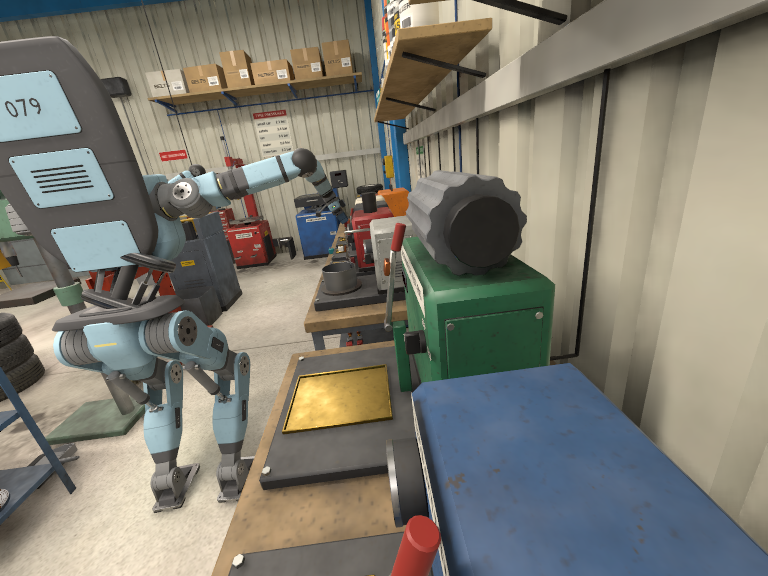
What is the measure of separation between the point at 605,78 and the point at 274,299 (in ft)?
12.033

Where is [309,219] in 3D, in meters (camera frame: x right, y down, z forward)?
(-1.119, -1.029, 5.027)

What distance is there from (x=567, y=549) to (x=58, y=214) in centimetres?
149.3

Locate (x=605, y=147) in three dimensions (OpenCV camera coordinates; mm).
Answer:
(351, -223, 531)

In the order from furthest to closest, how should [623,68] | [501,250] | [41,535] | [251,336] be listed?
[251,336]
[41,535]
[623,68]
[501,250]

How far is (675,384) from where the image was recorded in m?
0.457

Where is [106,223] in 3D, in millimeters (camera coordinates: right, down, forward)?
(-903, -210, 1089)

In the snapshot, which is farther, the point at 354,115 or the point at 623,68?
the point at 354,115

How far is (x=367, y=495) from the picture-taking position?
493 mm

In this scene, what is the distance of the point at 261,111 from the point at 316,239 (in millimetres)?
2093

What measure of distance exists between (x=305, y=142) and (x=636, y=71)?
5426mm

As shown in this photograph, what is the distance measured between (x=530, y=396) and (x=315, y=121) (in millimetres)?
5668

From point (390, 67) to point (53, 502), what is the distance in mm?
2406

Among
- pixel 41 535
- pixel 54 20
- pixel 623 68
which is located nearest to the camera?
pixel 623 68

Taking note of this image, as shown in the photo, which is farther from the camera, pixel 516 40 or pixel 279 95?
pixel 279 95

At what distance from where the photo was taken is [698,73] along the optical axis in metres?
0.395

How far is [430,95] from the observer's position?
1.709m

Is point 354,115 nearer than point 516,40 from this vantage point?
No

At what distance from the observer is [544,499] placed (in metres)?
0.207

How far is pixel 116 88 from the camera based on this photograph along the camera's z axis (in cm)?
472.0

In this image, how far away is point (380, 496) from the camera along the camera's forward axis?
19.25 inches

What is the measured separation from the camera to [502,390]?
30.3 cm

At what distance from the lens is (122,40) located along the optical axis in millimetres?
4660
